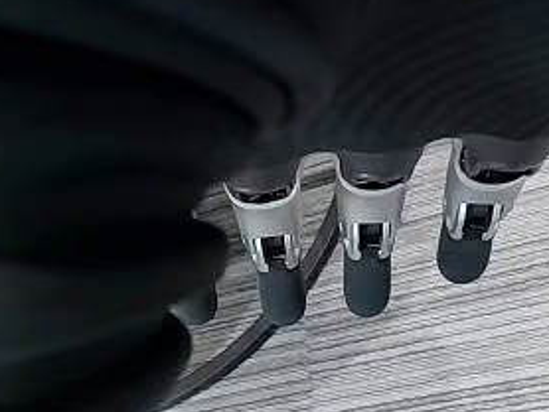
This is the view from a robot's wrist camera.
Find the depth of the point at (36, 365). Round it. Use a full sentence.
The photo places the point at (36, 365) at a depth of 0.05 m.

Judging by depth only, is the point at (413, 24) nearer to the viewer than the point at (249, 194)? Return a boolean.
True

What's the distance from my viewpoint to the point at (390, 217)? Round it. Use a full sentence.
Relative to the camera, the point at (390, 217) sits at a depth of 0.19 m.

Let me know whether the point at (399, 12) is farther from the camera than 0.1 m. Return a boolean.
False

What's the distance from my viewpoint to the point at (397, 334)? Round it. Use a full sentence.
The point at (397, 334) appears at a camera distance of 0.60 m.

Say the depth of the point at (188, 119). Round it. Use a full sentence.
The depth of the point at (188, 119) is 0.06 m.

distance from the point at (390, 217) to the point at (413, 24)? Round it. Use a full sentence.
The direct distance between the point at (390, 217) and the point at (413, 24) works out to 0.11 m.

